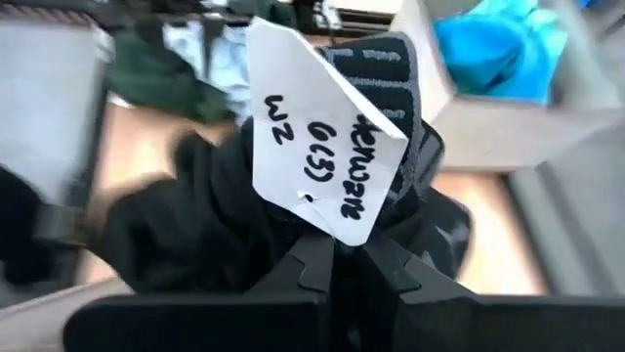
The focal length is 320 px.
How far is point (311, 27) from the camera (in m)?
0.689
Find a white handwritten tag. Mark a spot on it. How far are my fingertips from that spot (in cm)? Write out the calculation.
Where the fingertips would meet: at (342, 228), depth ~ 10.9 cm
White handwritten tag: at (330, 145), depth ~ 8.1 cm
Ahead = object depth - fingertip depth = 8.1 - 10.9 = -2.8 cm
Right of the fingertips ~ -0.6 cm
Down from the fingertips ~ -2.6 cm
Distance = sqrt(ahead**2 + right**2 + down**2) = sqrt((-2.8)**2 + (-0.6)**2 + (-2.6)**2) = 3.9 cm
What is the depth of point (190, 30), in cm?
44.7
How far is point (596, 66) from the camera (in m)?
0.508
